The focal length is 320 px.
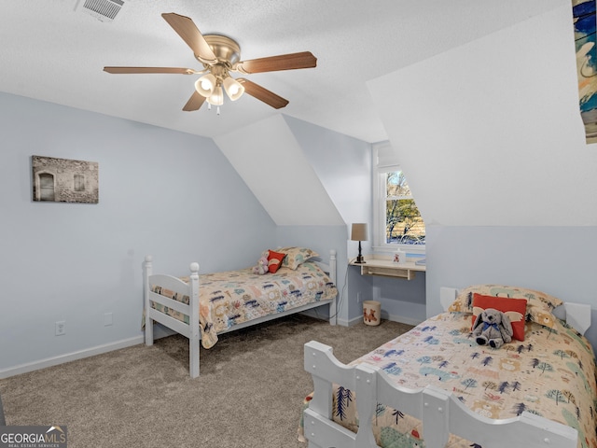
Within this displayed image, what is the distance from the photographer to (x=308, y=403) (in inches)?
59.9

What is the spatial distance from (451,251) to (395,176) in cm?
149

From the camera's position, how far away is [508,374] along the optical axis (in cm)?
160

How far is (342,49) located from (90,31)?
149 cm

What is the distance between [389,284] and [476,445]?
3129 millimetres

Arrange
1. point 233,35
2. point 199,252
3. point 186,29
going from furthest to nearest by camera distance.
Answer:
1. point 199,252
2. point 233,35
3. point 186,29

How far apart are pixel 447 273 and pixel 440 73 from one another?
5.89ft

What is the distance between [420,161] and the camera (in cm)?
288

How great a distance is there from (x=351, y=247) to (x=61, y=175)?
3132 millimetres

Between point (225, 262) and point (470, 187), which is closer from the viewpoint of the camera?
point (470, 187)

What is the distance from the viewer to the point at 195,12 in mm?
1706

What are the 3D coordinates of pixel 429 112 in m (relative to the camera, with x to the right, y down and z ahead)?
(1.01, -0.86, 2.49)

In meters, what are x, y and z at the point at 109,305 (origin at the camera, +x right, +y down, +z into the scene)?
(-1.89, 0.82, 3.22)

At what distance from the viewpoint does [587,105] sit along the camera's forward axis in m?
0.82

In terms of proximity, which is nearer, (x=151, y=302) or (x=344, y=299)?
(x=151, y=302)

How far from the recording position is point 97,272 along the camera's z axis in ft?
10.3

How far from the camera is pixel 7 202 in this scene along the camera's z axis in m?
2.69

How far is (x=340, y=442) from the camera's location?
135 cm

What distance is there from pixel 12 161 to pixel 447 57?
3.49 metres

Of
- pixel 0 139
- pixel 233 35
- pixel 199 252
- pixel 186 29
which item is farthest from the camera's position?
pixel 199 252

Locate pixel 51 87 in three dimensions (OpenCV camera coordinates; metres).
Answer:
(-1.99, -1.10, 2.59)

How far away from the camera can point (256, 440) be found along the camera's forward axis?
190 centimetres
